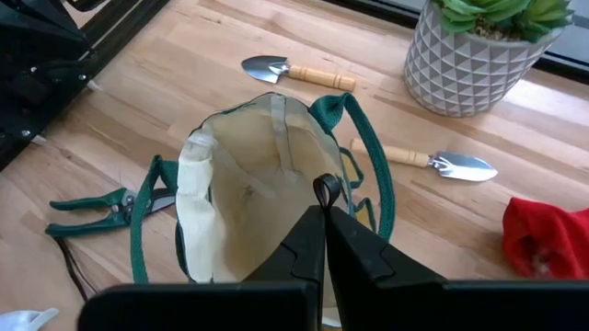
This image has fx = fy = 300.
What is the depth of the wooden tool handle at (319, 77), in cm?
42.3
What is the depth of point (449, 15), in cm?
26.8
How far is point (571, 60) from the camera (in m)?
0.380
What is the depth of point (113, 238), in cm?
35.6
